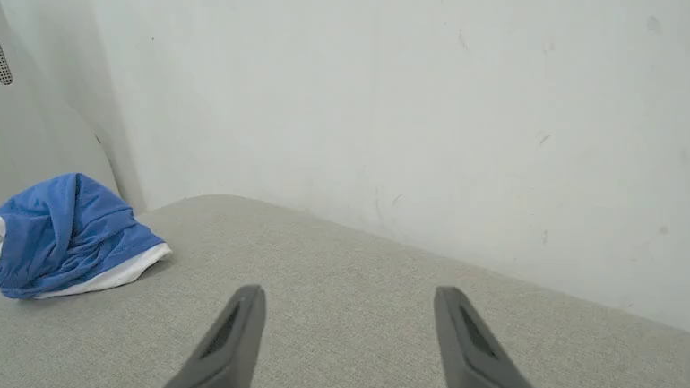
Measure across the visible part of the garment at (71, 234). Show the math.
True span: about 12.3 cm
Edge pixels: (62, 175), (80, 292)
Apparent span = sqrt((80 - 62)^2 + (292 - 175)^2) = 118 px
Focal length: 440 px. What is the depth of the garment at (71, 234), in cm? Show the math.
Depth = focal length * true span / apparent span = 440 * 12.3 / 118 = 45.9 cm
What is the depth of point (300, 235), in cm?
56.2
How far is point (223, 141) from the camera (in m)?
0.895
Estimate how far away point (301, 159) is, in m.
0.790
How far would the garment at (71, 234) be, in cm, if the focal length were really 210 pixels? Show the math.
Depth = focal length * true span / apparent span = 210 * 12.3 / 118 = 21.9 cm
